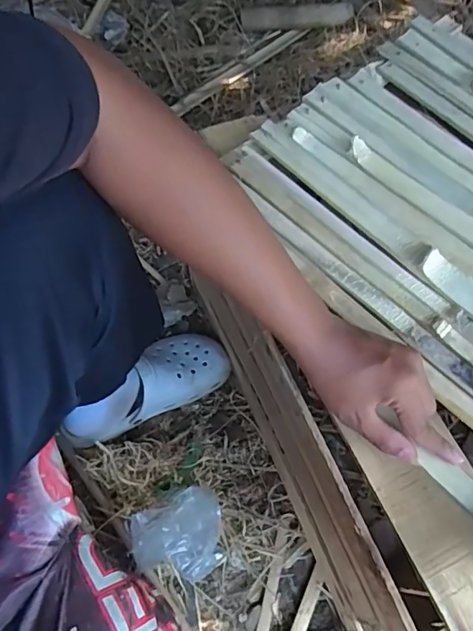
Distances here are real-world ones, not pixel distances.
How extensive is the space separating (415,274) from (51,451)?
0.41m

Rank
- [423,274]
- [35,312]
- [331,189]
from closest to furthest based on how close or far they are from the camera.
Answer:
[35,312] < [423,274] < [331,189]

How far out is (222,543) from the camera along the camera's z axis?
2.382 ft

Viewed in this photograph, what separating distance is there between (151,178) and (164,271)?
0.59m

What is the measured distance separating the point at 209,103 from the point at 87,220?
0.77m

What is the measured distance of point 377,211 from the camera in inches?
20.58

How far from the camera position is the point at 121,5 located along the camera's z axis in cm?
109.3

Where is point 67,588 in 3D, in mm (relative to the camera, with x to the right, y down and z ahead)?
(-161, 262, 488)

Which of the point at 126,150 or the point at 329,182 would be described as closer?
the point at 126,150

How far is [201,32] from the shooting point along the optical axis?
3.513 ft

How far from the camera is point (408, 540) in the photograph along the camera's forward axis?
1.357 ft

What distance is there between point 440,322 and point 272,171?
0.24 metres

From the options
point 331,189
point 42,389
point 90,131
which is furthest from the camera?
point 331,189

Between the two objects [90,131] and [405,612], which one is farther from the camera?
[405,612]

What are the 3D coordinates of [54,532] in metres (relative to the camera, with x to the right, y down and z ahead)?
(-0.178, 0.214, 0.505)

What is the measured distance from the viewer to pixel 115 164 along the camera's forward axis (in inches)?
12.21

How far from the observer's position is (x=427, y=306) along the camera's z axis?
0.47 metres

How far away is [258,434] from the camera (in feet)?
2.58

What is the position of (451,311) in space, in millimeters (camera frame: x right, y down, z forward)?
(205, -4, 470)

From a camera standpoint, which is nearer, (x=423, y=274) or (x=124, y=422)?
(x=423, y=274)

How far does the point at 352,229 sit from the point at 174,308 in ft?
1.21

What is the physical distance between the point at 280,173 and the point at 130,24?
0.75 m

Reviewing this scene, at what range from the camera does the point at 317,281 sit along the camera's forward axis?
493 mm
